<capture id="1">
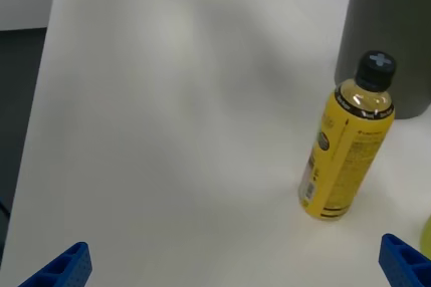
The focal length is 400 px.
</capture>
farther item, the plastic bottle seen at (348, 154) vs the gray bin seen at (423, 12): the gray bin
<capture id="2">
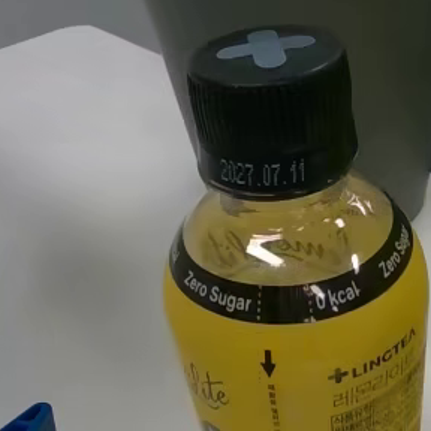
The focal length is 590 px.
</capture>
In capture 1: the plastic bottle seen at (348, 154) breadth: 5.7 cm
